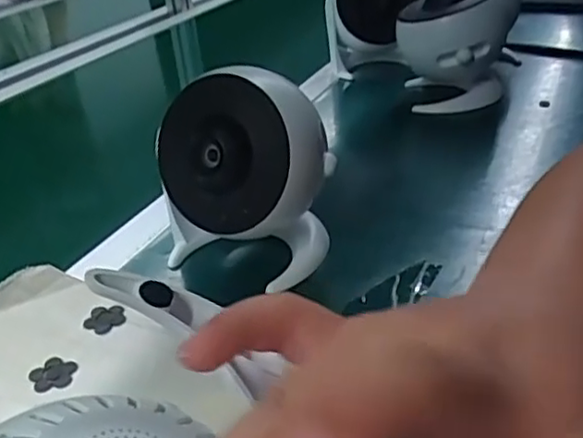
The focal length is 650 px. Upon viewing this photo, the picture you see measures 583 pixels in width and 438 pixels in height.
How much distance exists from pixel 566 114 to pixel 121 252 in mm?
455

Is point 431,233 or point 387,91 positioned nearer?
point 431,233

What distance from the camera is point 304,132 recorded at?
42.3 centimetres

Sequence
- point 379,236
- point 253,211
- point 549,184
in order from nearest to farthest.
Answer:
point 549,184, point 253,211, point 379,236

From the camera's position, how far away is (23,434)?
0.18 m

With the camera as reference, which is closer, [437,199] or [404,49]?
[437,199]

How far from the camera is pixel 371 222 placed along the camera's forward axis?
0.50m

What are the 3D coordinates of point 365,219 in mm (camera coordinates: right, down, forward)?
(58, 0, 509)

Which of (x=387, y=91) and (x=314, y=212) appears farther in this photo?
(x=387, y=91)

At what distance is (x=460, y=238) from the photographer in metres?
0.47

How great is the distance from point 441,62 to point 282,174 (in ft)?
1.11

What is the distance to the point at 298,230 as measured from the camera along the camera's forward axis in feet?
1.57

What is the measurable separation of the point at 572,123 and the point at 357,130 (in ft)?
0.81

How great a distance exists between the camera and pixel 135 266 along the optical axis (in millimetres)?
494

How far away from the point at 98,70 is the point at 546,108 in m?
1.00

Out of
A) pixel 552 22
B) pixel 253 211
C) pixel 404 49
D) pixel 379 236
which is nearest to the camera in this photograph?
pixel 253 211

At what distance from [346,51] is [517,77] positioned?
218 millimetres

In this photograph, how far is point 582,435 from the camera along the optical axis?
0.504 feet

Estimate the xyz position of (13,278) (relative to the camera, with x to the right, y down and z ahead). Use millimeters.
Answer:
(-193, 41, 453)

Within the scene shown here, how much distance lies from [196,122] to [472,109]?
1.213 ft

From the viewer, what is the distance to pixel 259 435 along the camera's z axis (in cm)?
15.2

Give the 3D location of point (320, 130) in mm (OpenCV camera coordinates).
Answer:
(19, -59, 438)

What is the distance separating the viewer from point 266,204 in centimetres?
41.8
